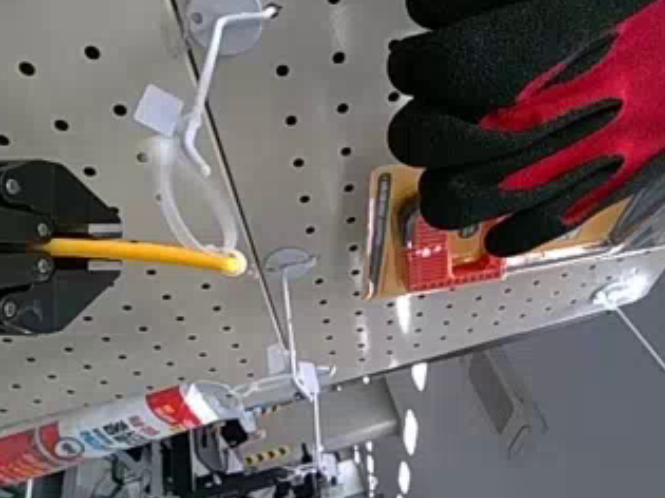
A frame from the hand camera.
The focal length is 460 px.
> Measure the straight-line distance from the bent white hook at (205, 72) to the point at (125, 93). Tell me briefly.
Looks like 2.6 in.
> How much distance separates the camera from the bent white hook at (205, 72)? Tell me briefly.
Somewhere near 6.6 in.
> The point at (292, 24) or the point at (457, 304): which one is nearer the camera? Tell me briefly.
Closer: the point at (292, 24)
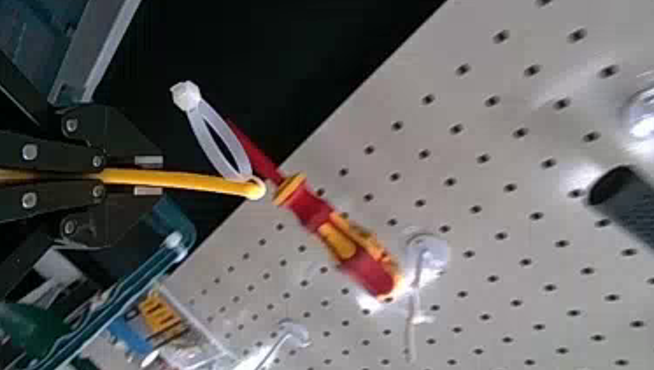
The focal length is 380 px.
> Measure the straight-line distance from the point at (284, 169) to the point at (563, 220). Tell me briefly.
Looks like 8.9 in.
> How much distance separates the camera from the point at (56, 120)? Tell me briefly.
Somewhere near 4.3 in.
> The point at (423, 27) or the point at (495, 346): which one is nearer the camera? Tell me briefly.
Closer: the point at (423, 27)
